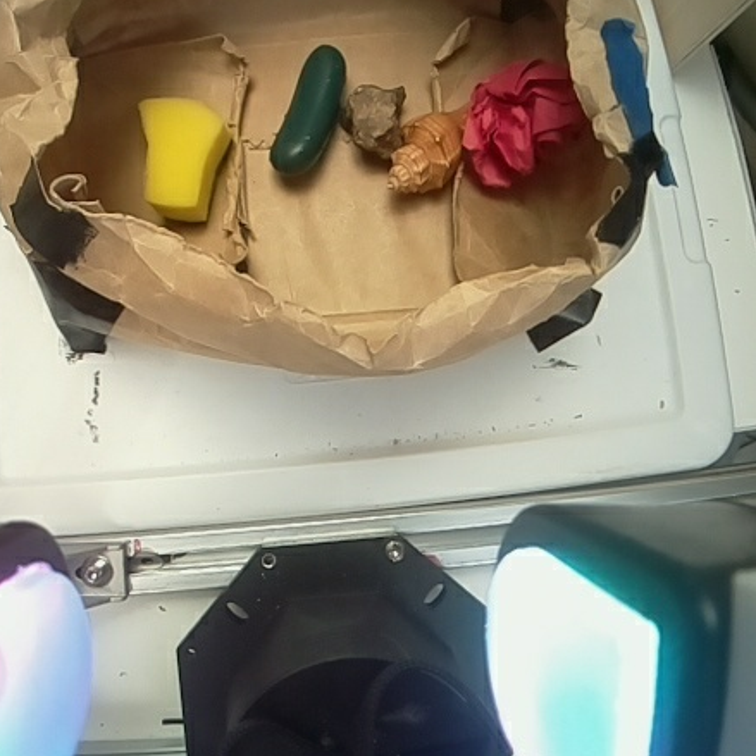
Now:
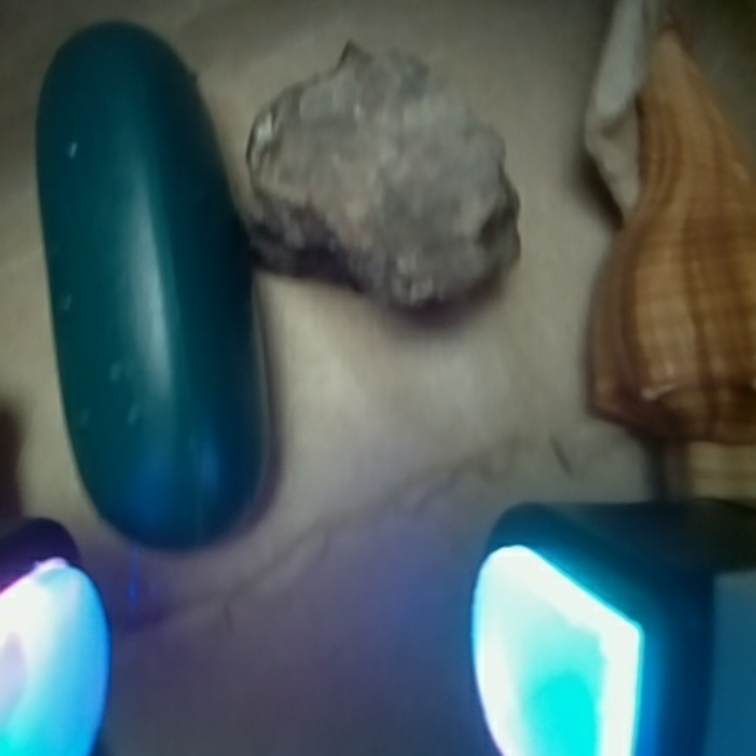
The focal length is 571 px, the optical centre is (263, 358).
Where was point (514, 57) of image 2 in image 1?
[429, 42]
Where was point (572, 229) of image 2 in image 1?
[420, 93]
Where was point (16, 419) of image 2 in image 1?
[251, 83]
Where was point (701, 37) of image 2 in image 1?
[488, 55]
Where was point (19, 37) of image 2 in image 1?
out of view
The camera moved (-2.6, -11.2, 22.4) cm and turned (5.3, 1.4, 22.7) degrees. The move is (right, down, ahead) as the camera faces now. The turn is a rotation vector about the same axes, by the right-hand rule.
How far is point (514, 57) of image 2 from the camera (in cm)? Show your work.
Same point in image 1: (429, 42)
Lens distortion: too large to triangulate
Depth ~ 9.1 cm
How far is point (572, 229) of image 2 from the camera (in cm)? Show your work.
Same point in image 1: (420, 93)
Lens distortion: too large to triangulate
Depth ~ 8.5 cm
